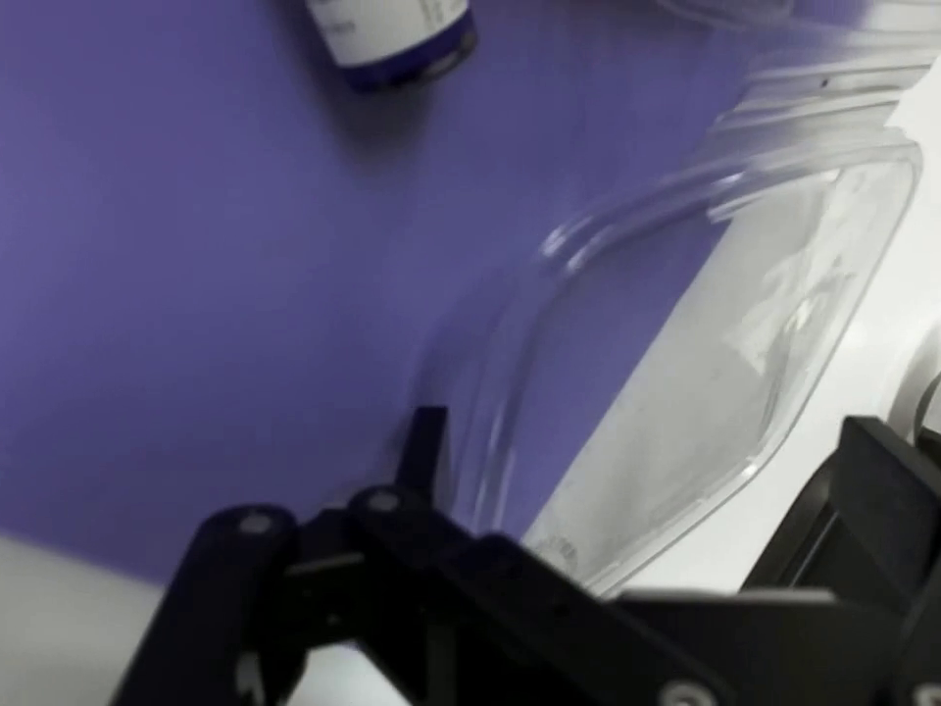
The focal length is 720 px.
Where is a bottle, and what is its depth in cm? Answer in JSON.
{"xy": [400, 40], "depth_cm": 10.8}
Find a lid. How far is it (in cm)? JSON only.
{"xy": [626, 393], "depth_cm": 21.7}
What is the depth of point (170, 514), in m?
0.133
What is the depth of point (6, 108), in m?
0.099
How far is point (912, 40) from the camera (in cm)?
26.8
